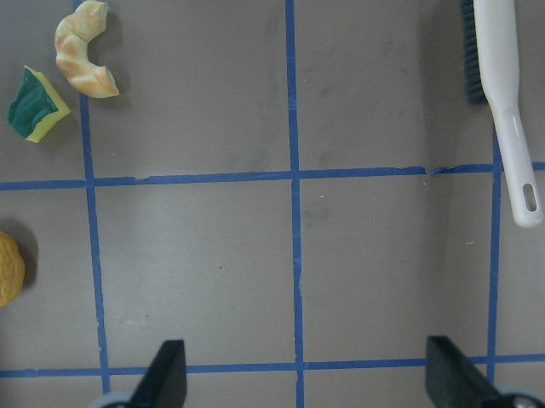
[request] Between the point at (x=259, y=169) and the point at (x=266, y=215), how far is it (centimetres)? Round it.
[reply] About 6 centimetres.
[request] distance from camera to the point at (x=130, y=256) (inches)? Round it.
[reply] About 19 inches.
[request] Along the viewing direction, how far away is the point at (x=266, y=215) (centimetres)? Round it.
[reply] About 47 centimetres.
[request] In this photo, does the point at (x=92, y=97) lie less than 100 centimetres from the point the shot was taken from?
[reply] Yes.
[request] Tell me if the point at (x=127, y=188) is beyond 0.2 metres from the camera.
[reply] Yes.
